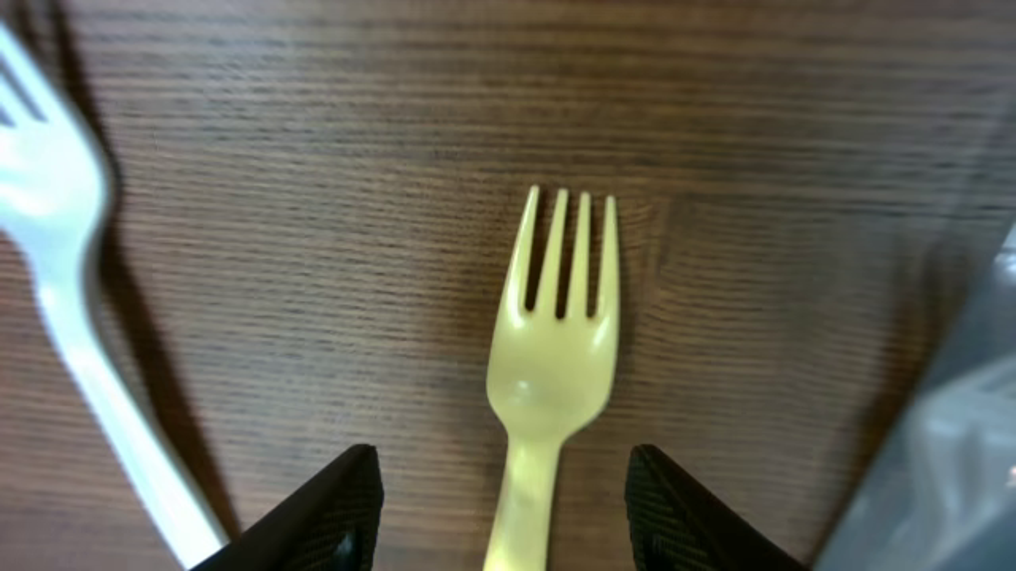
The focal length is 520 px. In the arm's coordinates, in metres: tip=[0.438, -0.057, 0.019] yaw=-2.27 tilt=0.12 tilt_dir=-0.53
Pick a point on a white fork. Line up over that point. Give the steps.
White fork: pixel (54, 168)
Going straight down, the gripper lands at: (506, 411)
Error right in the picture: about -0.090 m
Error up in the picture: about 0.051 m
Picture right, in the arm's axes = (cos(yaw), sin(yaw)) = (cos(-2.27), sin(-2.27)) = (-0.644, -0.765)
Picture up, in the arm's axes = (-sin(yaw), cos(yaw)) = (0.765, -0.644)
Move = error right * picture right + error up * picture up = -0.090 * (-0.644, -0.765) + 0.051 * (0.765, -0.644) = (0.097, 0.036) m
Goal = tip + move = (0.438, -0.057) + (0.097, 0.036) = (0.535, -0.021) m
Length of the move = sqrt(0.097^2 + 0.036^2) = 0.103 m
Already lined up (within 0.02 m)? 0.103 >= 0.02, so no
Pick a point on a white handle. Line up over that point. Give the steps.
White handle: pixel (161, 478)
Going straight down, the gripper lands at: (506, 411)
Error right in the picture: about -0.084 m
Error up in the picture: about -0.023 m
Picture right, in the arm's axes = (cos(yaw), sin(yaw)) = (cos(-2.27), sin(-2.27)) = (-0.644, -0.765)
Picture up, in the arm's axes = (-sin(yaw), cos(yaw)) = (0.765, -0.644)
Move = error right * picture right + error up * picture up = -0.084 * (-0.644, -0.765) + (-0.023) * (0.765, -0.644) = (0.037, 0.079) m
Goal = tip + move = (0.438, -0.057) + (0.037, 0.079) = (0.475, 0.022) m
Length of the move = sqrt(0.037^2 + 0.079^2) = 0.087 m
Already lined up (within 0.02 m)? 0.087 >= 0.02, so no
